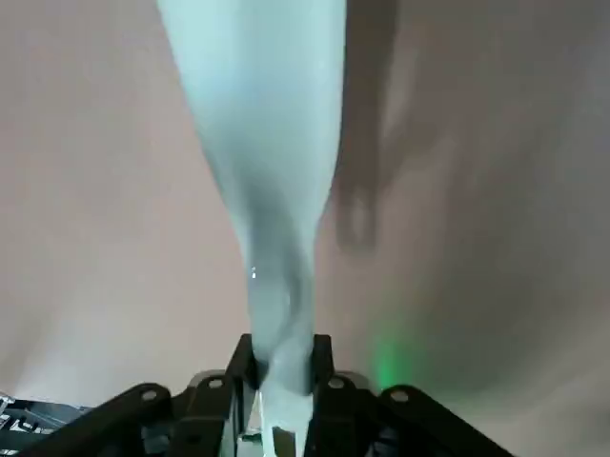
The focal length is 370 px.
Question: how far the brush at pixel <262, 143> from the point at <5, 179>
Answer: 22.3 centimeters

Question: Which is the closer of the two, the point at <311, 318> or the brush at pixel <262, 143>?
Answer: the brush at pixel <262, 143>

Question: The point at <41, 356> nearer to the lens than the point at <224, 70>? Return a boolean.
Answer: false

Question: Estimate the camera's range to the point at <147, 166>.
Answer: 20.7 centimeters

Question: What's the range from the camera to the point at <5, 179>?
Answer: 22.8 centimeters

